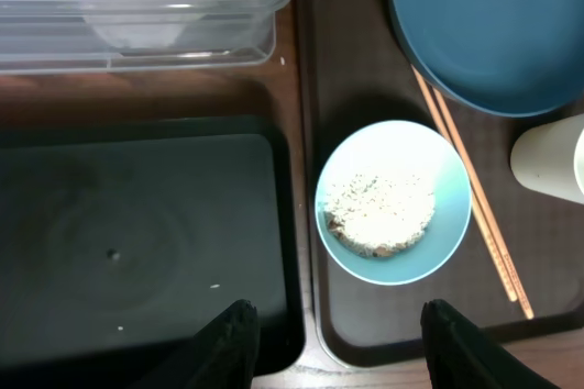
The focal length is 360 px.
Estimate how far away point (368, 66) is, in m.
0.29
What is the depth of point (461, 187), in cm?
27.3
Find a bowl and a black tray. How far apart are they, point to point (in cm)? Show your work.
Bowl: at (396, 143), depth ~ 27.5 cm
Black tray: at (360, 86), depth ~ 29.4 cm
Difference across the image ~ 5.6 cm
Depth difference = 29.4 - 27.5 = 1.9 cm
Straight-line distance = sqrt(difference across the image**2 + depth difference**2) = sqrt(5.6**2 + 1.9**2) = 5.9 cm
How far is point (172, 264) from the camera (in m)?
0.27
